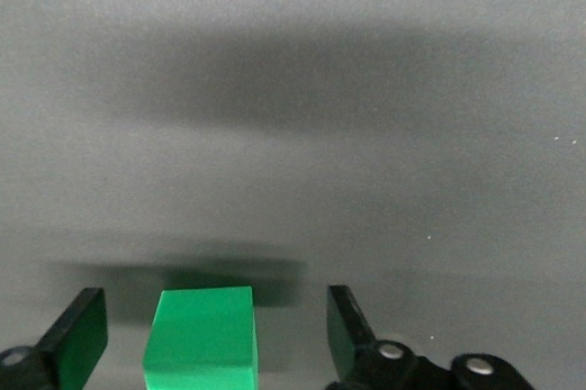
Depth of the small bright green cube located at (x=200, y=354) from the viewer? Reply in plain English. The z-distance from the camera to the small bright green cube located at (x=200, y=354) is 0.132 meters.
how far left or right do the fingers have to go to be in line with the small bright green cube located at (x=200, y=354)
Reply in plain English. Lining my fingers up with the small bright green cube located at (x=200, y=354) takes a sideways move of 0.003 meters left.
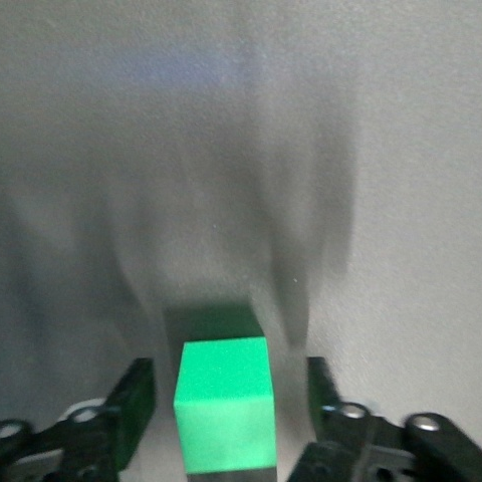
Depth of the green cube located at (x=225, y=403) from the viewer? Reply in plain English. The z-distance from the camera to the green cube located at (x=225, y=403) is 0.126 meters.
